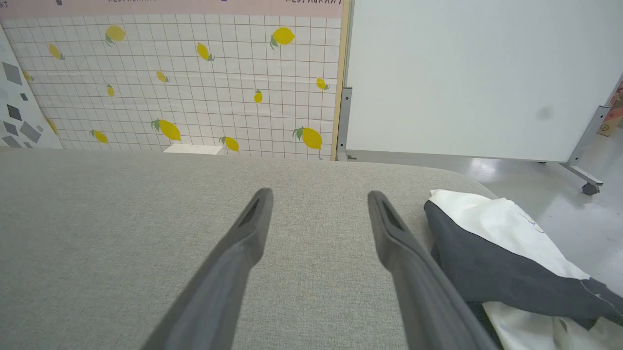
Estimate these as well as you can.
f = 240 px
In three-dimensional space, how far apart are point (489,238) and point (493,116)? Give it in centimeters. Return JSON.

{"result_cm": 101.8}

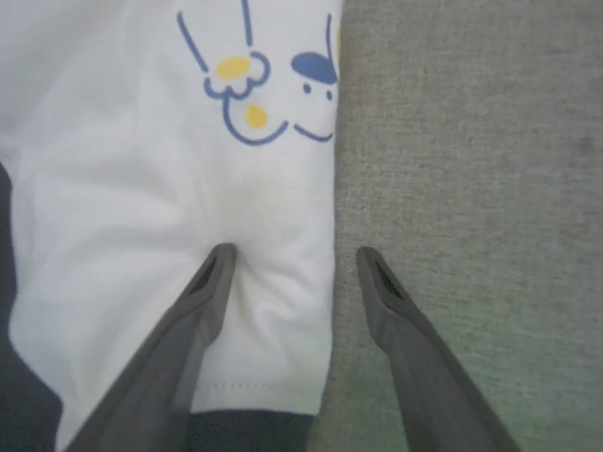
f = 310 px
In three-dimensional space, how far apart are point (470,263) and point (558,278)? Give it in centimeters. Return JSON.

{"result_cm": 2.1}

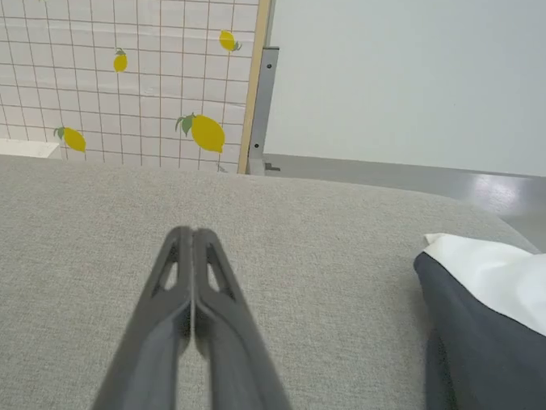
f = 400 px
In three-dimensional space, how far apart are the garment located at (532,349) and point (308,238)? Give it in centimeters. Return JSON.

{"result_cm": 17.0}

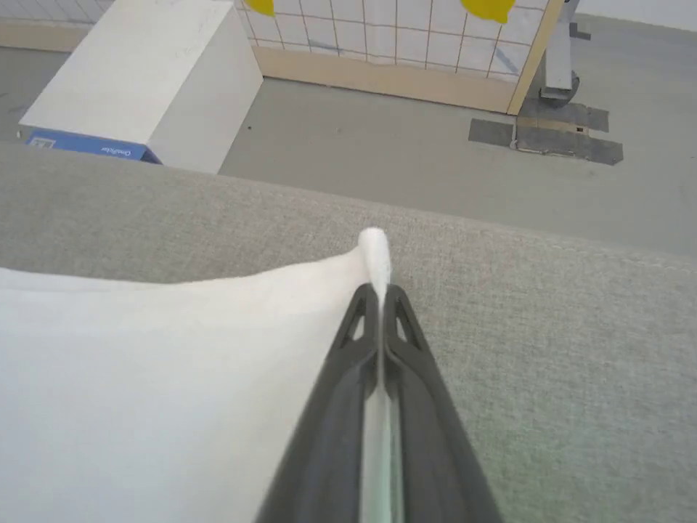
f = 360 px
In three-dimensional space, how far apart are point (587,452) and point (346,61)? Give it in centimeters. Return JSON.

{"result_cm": 64.9}

